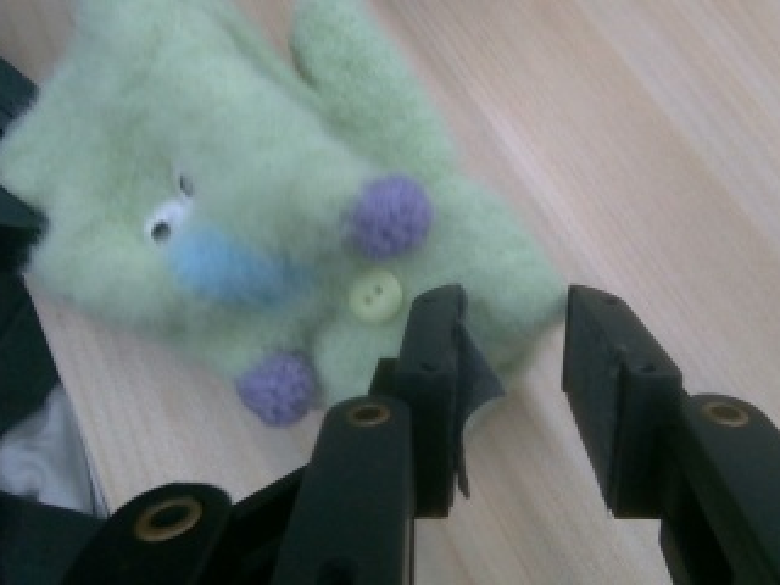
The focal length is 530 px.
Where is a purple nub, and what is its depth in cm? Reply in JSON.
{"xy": [276, 383], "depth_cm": 10.2}
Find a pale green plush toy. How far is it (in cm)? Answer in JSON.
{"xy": [215, 142], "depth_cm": 10.4}
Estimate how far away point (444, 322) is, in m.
0.081
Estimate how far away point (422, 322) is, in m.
0.082
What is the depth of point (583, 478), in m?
0.133
